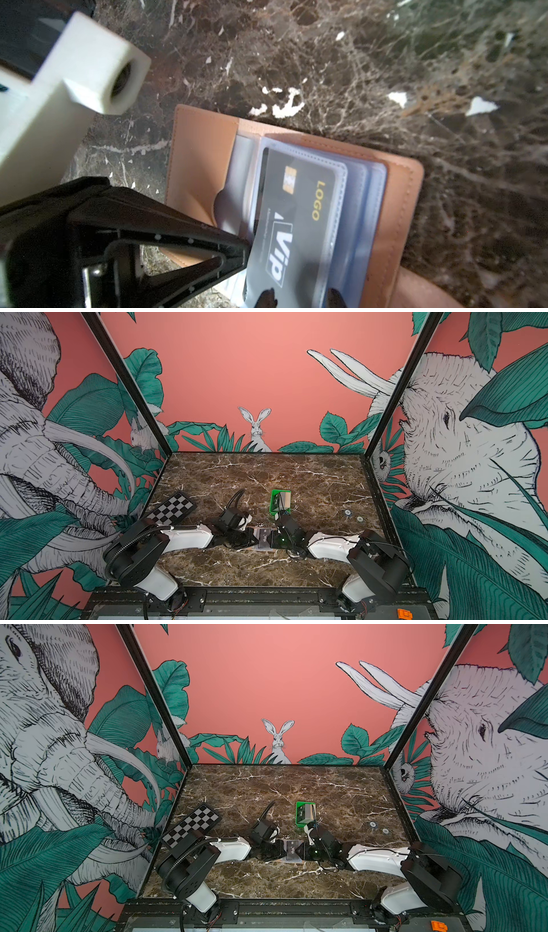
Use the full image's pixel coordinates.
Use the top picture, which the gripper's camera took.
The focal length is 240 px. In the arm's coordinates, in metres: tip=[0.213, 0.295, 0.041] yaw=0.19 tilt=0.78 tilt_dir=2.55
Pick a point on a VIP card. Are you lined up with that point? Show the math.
VIP card: pixel (301, 203)
Spot straight below the gripper: (304, 295)
Offset right in the image ~ -0.001 m
Offset up in the image ~ 0.036 m
Image right, in the arm's axes = (cos(yaw), sin(yaw)) = (cos(0.19), sin(0.19)) = (0.982, 0.189)
Image up, in the arm's axes = (-sin(yaw), cos(yaw)) = (-0.189, 0.982)
Move = offset right * image right + offset up * image up = -0.001 * (0.982, 0.189) + 0.036 * (-0.189, 0.982) = (-0.008, 0.035) m
New position = tip + move = (0.213, 0.295) + (-0.008, 0.035) = (0.205, 0.330) m
Length of the move = sqrt((-0.008)**2 + 0.035**2) = 0.036 m
Lined up (within 0.02 m)? 0.036 >= 0.02, so no
